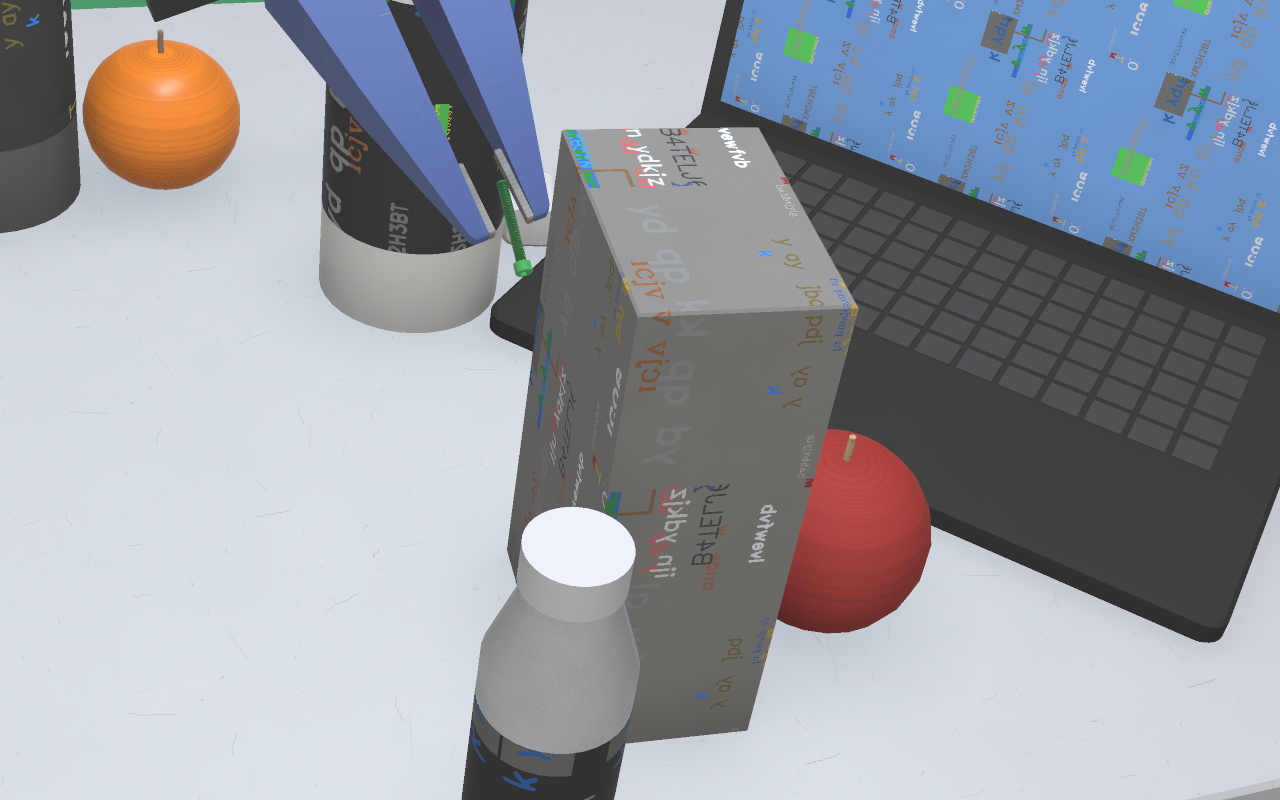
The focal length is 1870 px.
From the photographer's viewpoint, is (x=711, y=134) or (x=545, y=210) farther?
(x=711, y=134)

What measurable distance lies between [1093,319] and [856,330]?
11.4cm

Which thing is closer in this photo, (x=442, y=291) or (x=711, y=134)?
(x=711, y=134)

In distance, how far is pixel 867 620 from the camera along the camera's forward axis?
0.650 metres

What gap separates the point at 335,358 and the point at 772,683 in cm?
23.1

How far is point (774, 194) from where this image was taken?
0.560 meters

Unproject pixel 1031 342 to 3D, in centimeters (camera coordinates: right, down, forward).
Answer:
(17.0, -2.5, 81.2)

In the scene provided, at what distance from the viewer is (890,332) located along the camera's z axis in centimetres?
80.3

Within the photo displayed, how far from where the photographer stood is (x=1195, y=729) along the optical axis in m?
0.663

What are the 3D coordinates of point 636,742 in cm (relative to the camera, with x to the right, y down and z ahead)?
(-0.1, 11.4, 62.1)

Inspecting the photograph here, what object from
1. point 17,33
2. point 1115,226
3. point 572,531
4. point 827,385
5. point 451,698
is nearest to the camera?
point 572,531

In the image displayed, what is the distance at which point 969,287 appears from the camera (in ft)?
2.750

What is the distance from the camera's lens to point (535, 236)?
2.731ft

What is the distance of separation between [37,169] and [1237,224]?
0.522m

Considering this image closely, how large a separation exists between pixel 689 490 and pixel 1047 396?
281 millimetres

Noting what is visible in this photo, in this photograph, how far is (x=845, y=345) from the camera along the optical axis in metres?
0.529

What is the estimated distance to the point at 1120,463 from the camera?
2.480 feet
